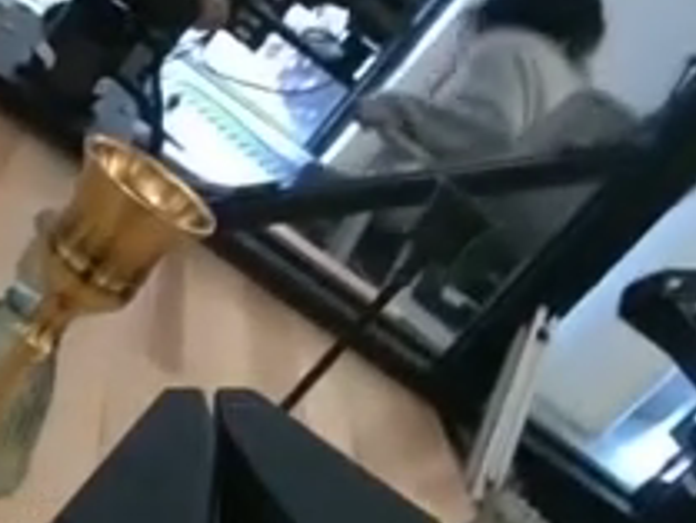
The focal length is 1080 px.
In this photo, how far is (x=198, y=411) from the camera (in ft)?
0.32

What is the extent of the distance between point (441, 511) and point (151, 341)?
227mm

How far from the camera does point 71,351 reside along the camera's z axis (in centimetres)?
51.6

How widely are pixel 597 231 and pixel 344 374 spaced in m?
0.21

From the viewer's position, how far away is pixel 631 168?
82.1 cm

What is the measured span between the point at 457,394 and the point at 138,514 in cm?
79.8

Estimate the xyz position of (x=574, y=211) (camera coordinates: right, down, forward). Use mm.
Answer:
(160, -37, 844)

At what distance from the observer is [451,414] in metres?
0.86

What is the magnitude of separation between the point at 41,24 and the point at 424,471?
398mm

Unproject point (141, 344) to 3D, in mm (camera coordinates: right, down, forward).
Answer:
(-113, 45, 581)

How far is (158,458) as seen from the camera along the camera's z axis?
0.283ft

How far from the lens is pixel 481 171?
80.5 centimetres

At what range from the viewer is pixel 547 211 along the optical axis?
0.85 meters

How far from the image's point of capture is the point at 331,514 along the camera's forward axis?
78mm

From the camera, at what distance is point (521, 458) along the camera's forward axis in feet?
2.96

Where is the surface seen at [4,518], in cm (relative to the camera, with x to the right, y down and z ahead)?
(-12.4, 9.3, 37.6)
